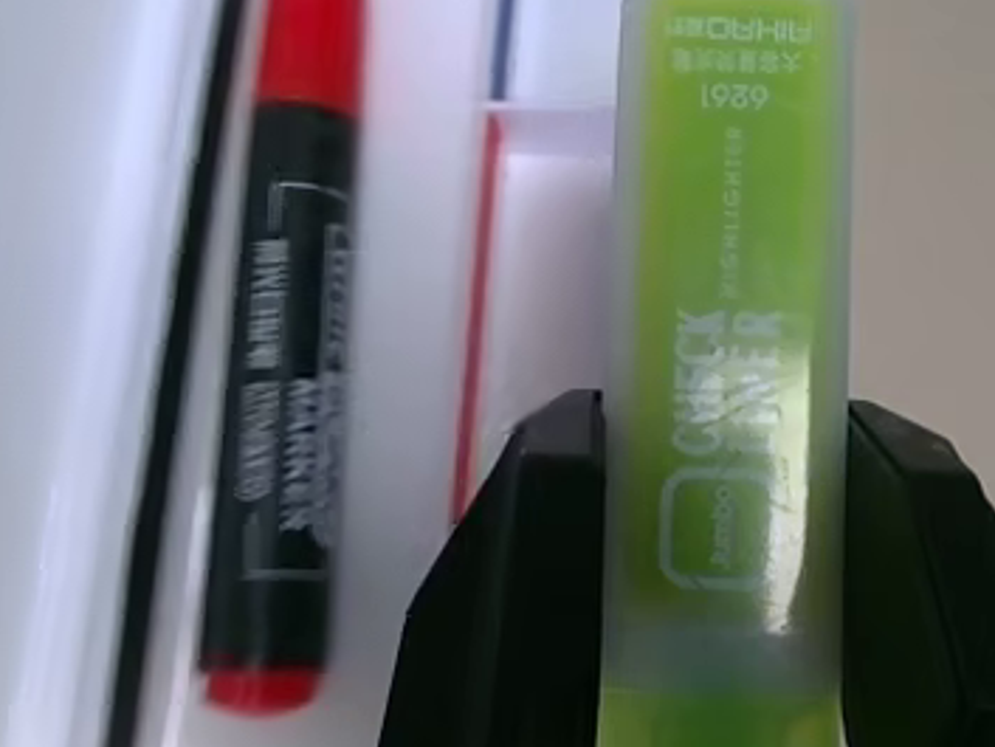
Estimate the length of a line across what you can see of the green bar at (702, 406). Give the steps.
Actual size ≈ 2.3 cm
Opposite edges: (606, 406), (843, 407)
Size in pixels = √((843 − 606)² + (407 − 406)²) = 237 px
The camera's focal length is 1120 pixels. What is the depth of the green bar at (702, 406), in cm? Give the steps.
Distance from the camera = focal length × actual size / size in pixels = 1120 × 2.3 / 237 = 10.9 cm
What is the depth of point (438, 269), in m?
0.181
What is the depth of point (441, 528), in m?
0.171
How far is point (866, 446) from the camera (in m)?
0.108
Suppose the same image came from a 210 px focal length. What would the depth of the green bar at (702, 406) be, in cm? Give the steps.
Distance from the camera = focal length × actual size / size in pixels = 210 × 2.3 / 237 = 2.0 cm
